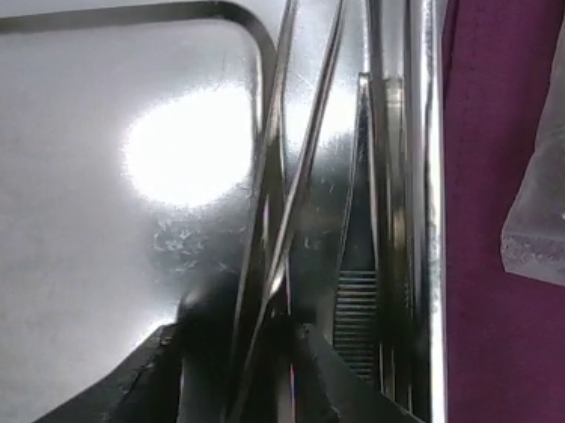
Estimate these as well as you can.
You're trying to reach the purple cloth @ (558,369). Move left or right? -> Right.
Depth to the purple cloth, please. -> Maybe 0.147 m.
